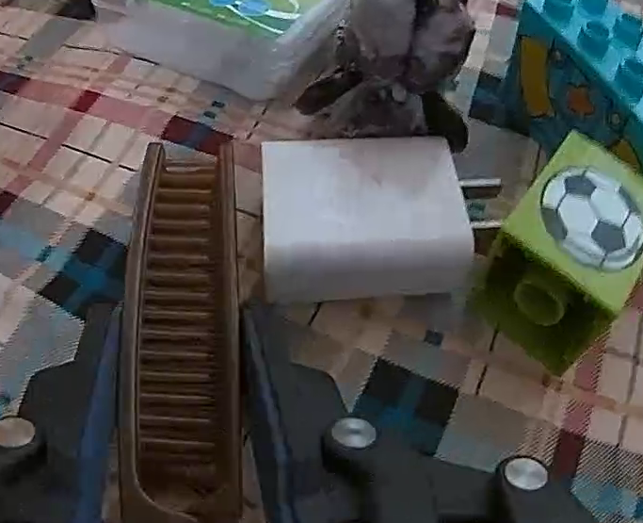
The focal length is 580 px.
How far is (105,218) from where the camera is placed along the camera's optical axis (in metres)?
0.151

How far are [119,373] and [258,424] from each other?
32 mm

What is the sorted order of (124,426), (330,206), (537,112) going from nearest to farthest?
1. (124,426)
2. (330,206)
3. (537,112)

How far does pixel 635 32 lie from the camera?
0.138 m

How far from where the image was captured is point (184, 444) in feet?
0.343

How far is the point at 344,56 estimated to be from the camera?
5.41 inches

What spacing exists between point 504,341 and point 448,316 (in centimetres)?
1.6

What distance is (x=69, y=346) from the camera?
0.131 m

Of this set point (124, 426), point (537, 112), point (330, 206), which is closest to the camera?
point (124, 426)

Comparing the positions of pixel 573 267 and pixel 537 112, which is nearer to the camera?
pixel 573 267

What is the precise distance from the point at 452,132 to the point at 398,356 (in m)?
0.056

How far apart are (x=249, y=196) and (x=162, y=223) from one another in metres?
0.033

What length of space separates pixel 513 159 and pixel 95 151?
0.127m

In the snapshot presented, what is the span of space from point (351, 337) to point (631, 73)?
0.096m

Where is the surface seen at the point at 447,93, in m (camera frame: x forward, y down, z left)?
(0.180, -0.052, -0.043)

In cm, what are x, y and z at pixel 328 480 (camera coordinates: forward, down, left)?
(7.8, 3.1, -0.2)

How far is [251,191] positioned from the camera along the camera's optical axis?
157 millimetres

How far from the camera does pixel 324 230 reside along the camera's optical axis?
125mm

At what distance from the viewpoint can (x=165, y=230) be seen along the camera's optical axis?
13.0 centimetres

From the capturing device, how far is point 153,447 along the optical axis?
10.3 centimetres

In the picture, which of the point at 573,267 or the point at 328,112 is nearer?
the point at 573,267

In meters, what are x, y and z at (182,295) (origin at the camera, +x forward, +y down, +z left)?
(0.121, 0.007, 0.029)
